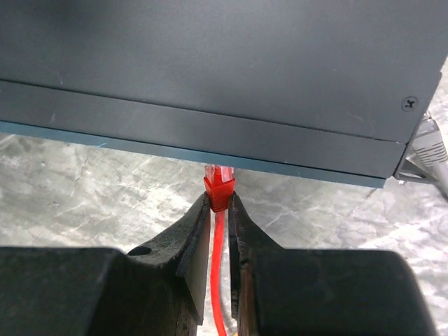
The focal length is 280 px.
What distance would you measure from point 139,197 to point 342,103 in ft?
0.407

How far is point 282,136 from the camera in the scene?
10.3 centimetres

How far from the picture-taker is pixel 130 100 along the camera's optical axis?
9.9 cm

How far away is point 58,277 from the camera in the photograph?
0.032 m

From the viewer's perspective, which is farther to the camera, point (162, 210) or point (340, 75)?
point (162, 210)

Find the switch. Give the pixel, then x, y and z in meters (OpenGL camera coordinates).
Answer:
(210, 70), at (-0.006, 0.033, -0.094)

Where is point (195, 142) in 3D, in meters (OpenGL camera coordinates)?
(-0.013, 0.009, -0.105)

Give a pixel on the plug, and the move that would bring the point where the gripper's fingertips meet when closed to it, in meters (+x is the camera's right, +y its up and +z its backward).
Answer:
[218,190], offset (0.000, 0.007, 0.016)

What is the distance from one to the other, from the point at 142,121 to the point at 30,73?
0.041 m

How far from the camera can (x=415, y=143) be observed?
0.148m

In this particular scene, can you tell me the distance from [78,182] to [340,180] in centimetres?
14.5

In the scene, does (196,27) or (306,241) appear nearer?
(196,27)

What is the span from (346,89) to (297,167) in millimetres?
33

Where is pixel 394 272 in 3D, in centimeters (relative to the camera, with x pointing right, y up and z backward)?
(2.0, -1.3, -3.3)

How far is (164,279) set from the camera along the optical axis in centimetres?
4.7

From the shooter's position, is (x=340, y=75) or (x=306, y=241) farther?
(x=306, y=241)

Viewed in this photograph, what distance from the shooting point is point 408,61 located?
0.299 feet

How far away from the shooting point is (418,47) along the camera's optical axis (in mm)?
89

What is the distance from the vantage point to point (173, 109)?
0.100m
